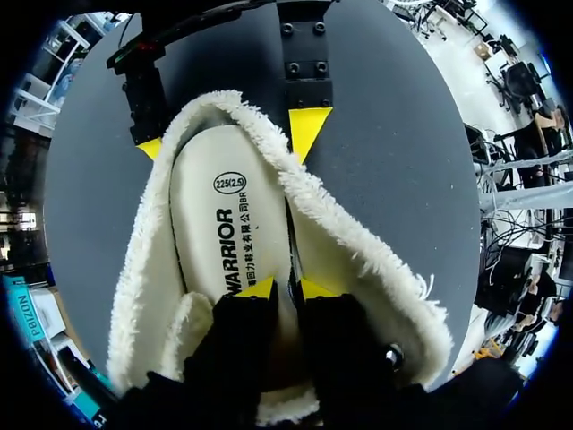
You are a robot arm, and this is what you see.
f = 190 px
Operator: whats closer to the camera the point at <282, 227> or the point at <422, 142>
Robot: point at <282, 227>
Operator: From the camera, how far is the point at <272, 237>, in millimeters? Leave out the unit.
Robot: 97
Operator: Tell me how far it is between the printed cream insole at <224, 206> and the point at <282, 227>. Give it in millimeters. Leave out the unit.
Robot: 32
